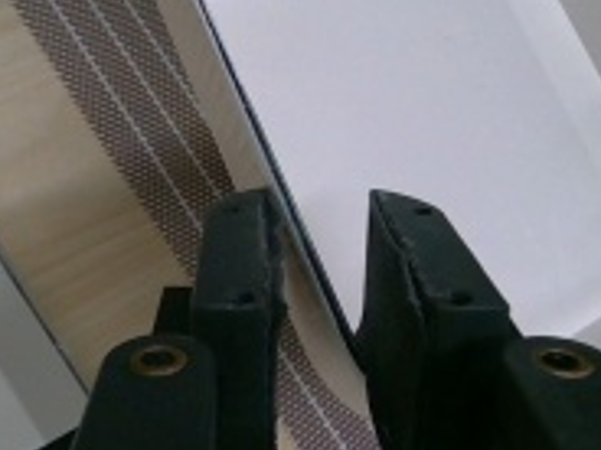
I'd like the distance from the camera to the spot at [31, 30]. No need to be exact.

approximately 21 cm

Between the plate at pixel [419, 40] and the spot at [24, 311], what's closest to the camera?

the spot at [24, 311]

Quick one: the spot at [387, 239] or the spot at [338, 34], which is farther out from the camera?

the spot at [338, 34]

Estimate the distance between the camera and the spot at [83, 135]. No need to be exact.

approximately 20 cm

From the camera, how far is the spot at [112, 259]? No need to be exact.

approximately 19 cm

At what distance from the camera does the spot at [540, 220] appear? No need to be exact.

approximately 18 cm

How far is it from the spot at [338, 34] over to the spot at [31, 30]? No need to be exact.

approximately 10 cm

